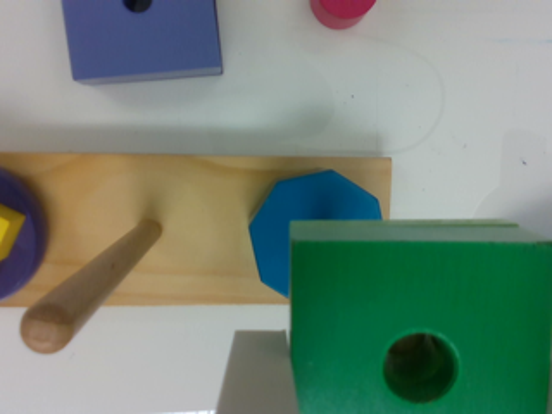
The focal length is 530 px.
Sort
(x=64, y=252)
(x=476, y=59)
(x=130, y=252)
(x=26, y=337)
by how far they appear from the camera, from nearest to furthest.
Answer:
(x=26, y=337), (x=130, y=252), (x=64, y=252), (x=476, y=59)

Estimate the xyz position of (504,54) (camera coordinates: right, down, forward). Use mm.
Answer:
(137, -92, 323)

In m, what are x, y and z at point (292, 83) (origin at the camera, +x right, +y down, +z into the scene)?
(0.009, -0.073, 0.317)

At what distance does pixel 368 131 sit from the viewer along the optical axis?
1.059ft

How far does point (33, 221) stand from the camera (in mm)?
283

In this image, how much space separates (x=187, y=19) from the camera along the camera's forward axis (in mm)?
283

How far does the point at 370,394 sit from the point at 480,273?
0.110ft

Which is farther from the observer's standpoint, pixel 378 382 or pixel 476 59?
pixel 476 59

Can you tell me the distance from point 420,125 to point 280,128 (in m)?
0.085

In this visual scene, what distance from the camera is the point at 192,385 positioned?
1.090 ft

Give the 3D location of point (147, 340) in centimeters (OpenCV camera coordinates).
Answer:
(-8.0, 8.3, 32.8)

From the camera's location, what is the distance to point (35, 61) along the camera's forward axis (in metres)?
0.306

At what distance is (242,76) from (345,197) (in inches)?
3.92

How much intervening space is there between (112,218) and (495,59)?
0.246 meters

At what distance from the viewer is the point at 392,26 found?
0.317 metres

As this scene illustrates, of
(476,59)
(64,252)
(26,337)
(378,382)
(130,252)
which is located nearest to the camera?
(378,382)

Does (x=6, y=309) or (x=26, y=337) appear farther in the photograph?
(x=6, y=309)

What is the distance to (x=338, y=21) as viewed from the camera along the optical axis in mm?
298

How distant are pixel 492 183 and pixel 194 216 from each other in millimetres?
184

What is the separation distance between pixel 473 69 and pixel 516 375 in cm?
25.4

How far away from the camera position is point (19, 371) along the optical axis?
1.065 ft

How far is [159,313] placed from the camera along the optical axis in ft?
1.070

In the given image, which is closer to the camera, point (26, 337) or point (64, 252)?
point (26, 337)
